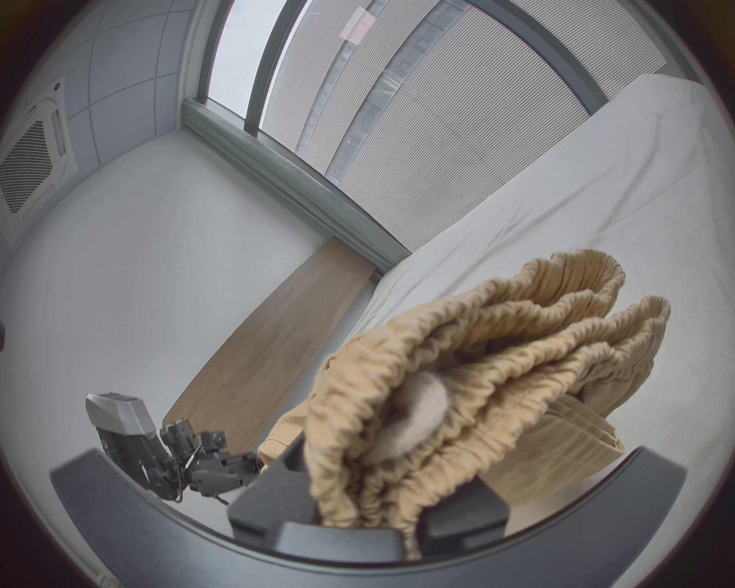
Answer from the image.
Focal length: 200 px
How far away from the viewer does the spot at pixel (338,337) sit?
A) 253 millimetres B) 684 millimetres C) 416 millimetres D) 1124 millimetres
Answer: D
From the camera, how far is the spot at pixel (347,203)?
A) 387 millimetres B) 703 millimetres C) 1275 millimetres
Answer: C
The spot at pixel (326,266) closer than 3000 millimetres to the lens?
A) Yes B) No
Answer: A
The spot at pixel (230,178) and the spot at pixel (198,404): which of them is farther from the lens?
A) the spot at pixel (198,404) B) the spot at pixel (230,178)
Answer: B
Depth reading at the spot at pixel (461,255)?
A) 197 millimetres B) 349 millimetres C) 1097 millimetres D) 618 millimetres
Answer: D
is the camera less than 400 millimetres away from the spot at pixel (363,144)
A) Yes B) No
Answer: B
